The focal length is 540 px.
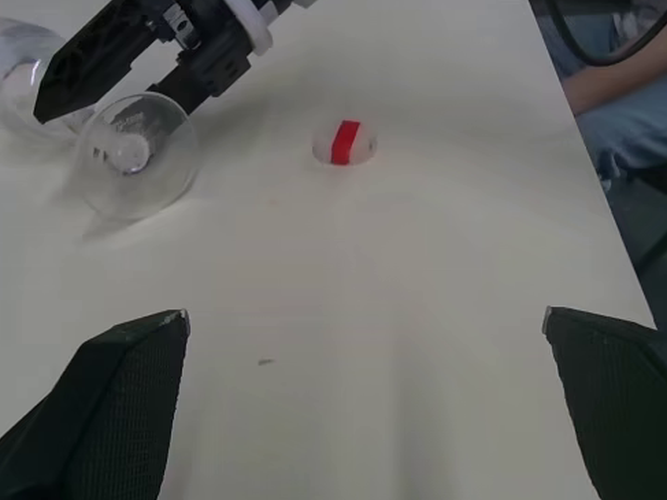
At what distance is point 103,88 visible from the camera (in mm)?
280

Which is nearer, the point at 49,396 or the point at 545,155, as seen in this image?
the point at 49,396

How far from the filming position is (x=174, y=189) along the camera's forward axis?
0.958 ft

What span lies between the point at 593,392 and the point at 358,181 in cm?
22.8

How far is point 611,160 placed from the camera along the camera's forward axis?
2.989ft

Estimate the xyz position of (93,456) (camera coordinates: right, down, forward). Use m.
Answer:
(-0.028, 0.024, 0.061)

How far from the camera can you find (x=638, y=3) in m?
0.989

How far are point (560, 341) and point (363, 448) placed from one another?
104 mm

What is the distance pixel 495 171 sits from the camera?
12.18 inches

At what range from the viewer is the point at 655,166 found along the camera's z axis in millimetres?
922

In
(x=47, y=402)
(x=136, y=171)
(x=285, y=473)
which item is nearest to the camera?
(x=47, y=402)

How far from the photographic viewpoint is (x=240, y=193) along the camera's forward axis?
0.965 ft

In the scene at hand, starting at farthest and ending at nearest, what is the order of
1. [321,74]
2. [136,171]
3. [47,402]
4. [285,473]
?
1. [321,74]
2. [136,171]
3. [285,473]
4. [47,402]

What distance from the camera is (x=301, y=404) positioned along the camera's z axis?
0.196 metres

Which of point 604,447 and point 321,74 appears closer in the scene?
point 604,447

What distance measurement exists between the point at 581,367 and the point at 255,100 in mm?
322

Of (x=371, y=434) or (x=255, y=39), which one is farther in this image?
(x=255, y=39)

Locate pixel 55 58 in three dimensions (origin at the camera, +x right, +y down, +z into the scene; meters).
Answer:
(-0.140, -0.097, 0.274)

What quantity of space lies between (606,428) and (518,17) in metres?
0.491

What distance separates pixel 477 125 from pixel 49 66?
246 millimetres

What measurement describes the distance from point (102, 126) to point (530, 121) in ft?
0.839

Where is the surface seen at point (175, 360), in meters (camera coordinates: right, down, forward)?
(-0.028, 0.020, 0.095)

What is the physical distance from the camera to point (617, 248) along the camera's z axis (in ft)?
0.858
